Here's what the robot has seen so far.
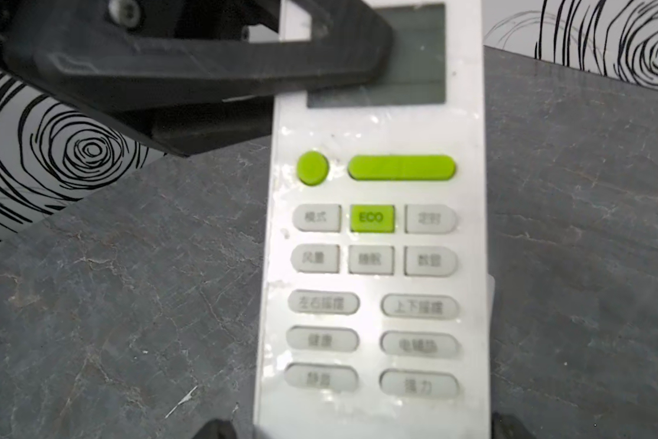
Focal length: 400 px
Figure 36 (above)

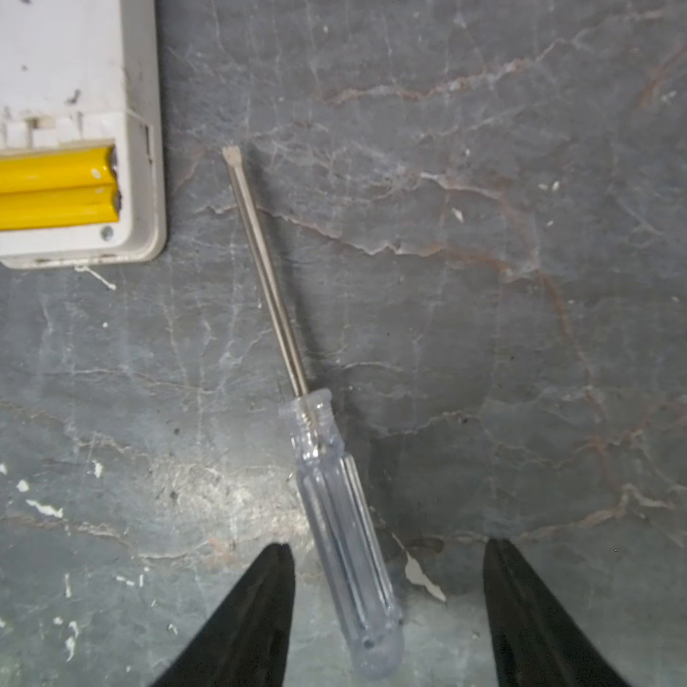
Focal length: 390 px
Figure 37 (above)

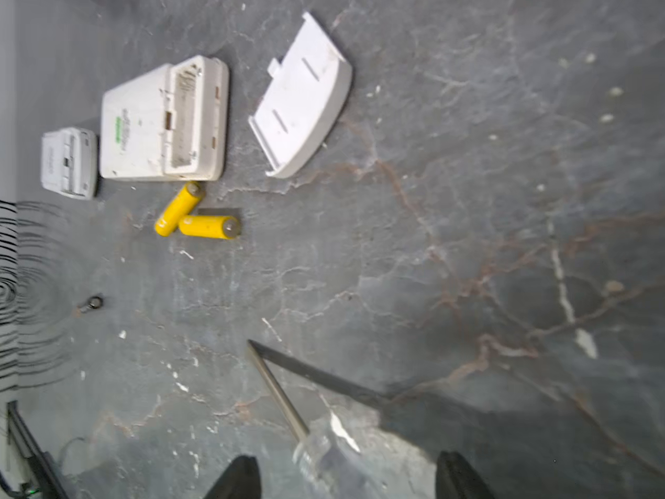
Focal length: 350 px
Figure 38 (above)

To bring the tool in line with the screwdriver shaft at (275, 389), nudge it left.
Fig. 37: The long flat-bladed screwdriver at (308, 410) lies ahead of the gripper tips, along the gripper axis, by 0.03 m.
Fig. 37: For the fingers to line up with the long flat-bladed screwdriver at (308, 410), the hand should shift 0.02 m left.
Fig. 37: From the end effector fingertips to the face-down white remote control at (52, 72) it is 0.15 m.
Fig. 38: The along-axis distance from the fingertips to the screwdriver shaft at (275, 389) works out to 0.05 m.
